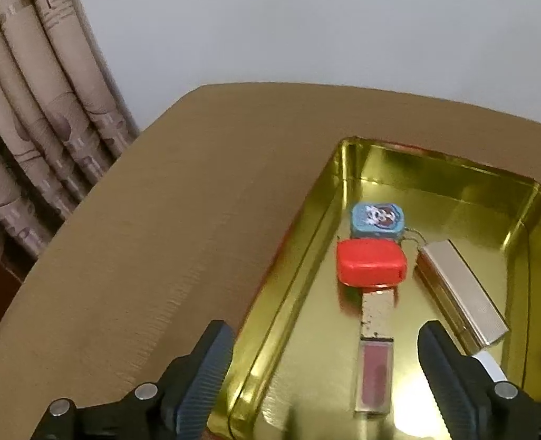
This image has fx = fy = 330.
From the red case @ <370, 262> to the gold bar @ <464, 297> it is 6.7 cm.
For the blue mini tin @ <378, 220> versus the gold bar @ <464, 297>, closer to the camera is the gold bar.
From the viewpoint of this photo, the red case @ <370, 262> is 19.4 cm away.
The camera sees point <474, 243> at a depth of 21.6 cm.
A string stretched from the blue mini tin @ <378, 220> to the lip gloss tube @ <374, 357> would measure 10.1 cm.
Seen from the camera, the lip gloss tube @ <374, 357> lies at a depth of 16.6 cm.
